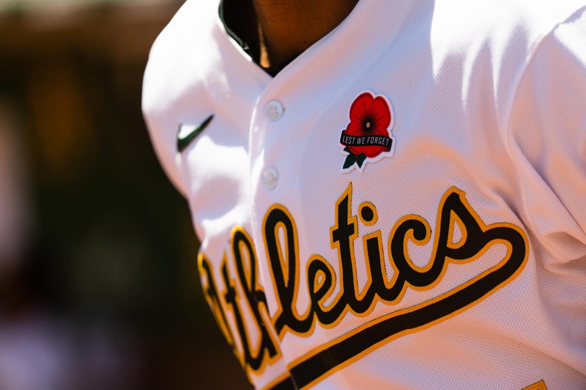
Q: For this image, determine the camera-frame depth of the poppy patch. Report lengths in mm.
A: 1088 mm
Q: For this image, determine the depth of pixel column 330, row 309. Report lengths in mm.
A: 1131 mm
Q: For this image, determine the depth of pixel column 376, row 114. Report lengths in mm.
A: 1085 mm
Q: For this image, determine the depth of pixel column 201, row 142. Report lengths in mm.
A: 1307 mm
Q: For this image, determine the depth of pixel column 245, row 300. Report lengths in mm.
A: 1263 mm
